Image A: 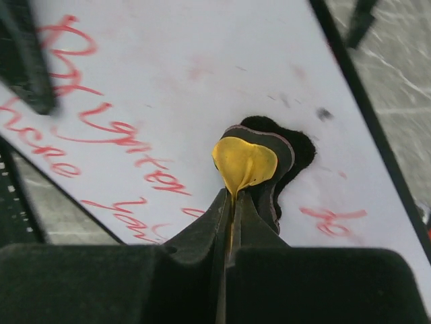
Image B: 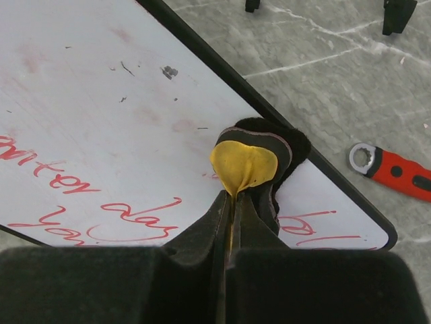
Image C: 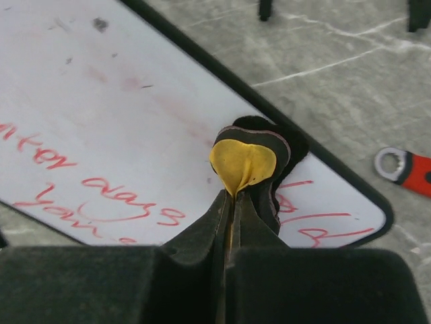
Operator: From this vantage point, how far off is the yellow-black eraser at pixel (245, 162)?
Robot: 0.129 metres or so.
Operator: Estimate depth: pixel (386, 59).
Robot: Looks like 0.276 metres.
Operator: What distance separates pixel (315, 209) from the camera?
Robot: The depth is 0.175 metres.
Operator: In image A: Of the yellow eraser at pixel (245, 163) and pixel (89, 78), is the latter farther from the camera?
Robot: Yes
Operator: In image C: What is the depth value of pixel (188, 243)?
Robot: Approximately 0.082 metres.
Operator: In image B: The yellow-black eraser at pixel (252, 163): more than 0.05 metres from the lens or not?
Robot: Yes
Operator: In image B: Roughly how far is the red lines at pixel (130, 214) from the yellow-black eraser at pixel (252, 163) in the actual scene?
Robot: Straight line: 0.110 metres.
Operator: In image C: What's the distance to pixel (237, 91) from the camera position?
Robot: Looks like 0.145 metres.
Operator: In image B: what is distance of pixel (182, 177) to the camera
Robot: Close to 0.175 metres.
